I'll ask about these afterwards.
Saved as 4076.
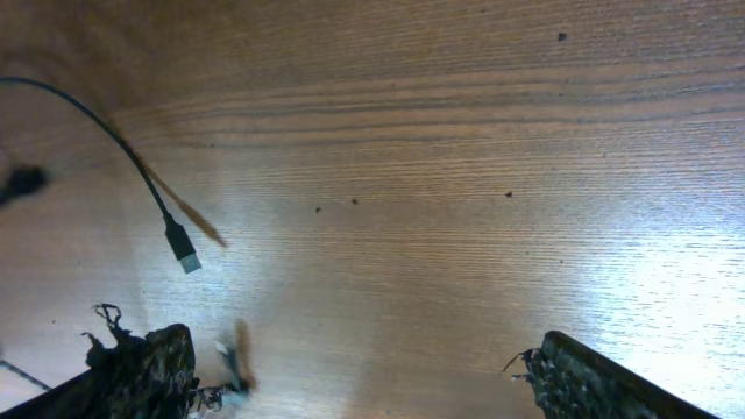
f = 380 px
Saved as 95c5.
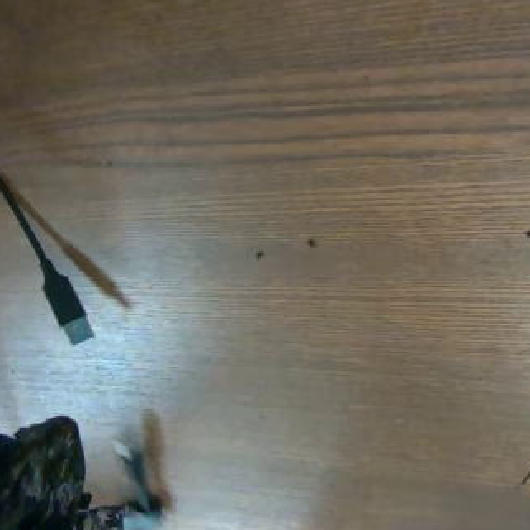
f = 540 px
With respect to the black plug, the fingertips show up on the right side of the frame.
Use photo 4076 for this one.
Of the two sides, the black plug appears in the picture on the left.
